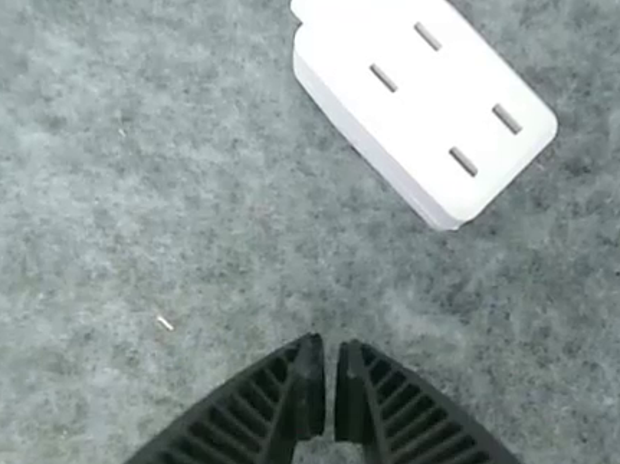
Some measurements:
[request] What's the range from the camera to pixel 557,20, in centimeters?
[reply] Roughly 14.8 cm
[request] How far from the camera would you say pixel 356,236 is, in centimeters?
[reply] Roughly 14.1 cm
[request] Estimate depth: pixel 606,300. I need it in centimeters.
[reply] Roughly 14.0 cm
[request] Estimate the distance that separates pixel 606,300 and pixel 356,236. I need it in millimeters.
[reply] Roughly 58 mm
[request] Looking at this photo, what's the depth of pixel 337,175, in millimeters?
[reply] Roughly 143 mm
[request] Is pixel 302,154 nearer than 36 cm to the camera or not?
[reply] Yes
